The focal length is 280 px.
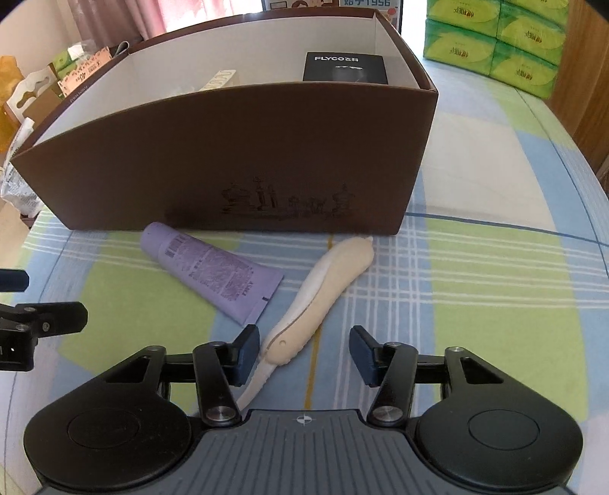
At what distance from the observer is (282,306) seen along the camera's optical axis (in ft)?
0.616

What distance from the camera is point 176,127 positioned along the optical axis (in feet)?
0.435

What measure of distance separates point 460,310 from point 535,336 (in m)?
0.071

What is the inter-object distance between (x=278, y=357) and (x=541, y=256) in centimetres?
23.4

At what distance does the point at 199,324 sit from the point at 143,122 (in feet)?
0.446

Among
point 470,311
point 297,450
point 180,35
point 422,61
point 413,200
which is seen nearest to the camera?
point 297,450

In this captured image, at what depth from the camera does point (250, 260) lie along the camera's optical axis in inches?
7.89

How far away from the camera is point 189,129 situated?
0.439 ft

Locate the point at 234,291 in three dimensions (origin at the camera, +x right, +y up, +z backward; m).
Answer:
(-0.047, -0.019, -0.186)

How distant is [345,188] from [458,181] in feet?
0.453

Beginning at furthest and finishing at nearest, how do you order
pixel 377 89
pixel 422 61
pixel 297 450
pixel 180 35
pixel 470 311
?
pixel 422 61
pixel 180 35
pixel 470 311
pixel 377 89
pixel 297 450

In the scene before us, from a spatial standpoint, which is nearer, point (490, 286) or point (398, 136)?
point (398, 136)

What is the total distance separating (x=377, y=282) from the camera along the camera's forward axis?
191 millimetres

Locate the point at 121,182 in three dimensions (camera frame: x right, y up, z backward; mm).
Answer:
(-136, 60, -173)

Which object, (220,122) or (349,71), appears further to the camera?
(349,71)

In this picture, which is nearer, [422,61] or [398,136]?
[398,136]

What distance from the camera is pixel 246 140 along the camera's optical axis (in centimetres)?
14.1

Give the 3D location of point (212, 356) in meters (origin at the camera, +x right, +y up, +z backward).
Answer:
(-0.030, -0.031, -0.086)

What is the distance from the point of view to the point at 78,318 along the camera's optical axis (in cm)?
12.5

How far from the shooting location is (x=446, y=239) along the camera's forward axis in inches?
8.02

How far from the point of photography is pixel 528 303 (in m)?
0.169

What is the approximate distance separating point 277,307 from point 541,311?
206 mm
